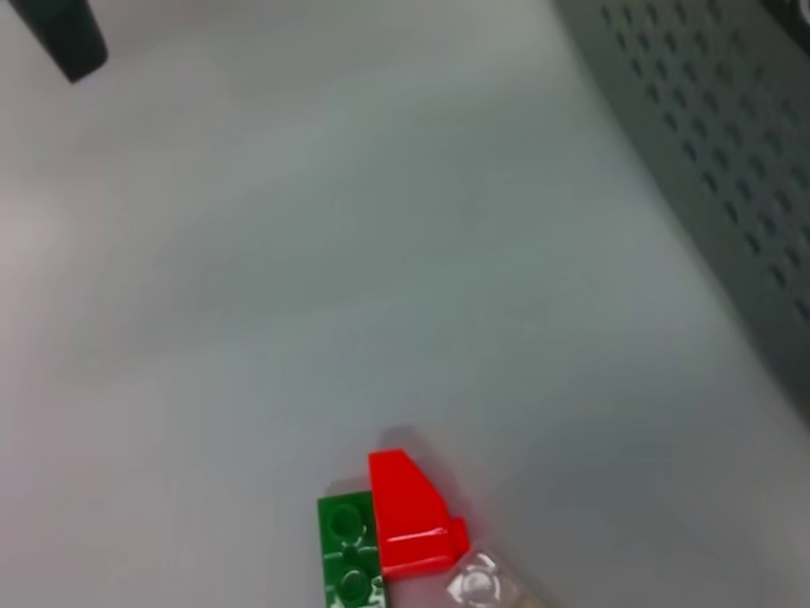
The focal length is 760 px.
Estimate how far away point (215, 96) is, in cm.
27.5
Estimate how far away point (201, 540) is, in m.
0.214
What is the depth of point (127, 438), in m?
0.228
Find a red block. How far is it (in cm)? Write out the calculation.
Pixel: (420, 541)
Edges: (413, 462), (427, 574)
Size in pixels = sqrt((427 - 413)**2 + (574 - 462)**2) = 113 px
Actual size ~ 2.8 cm
Depth = focal length * actual size / size in pixels = 760 * 2.8 / 113 = 18.8 cm
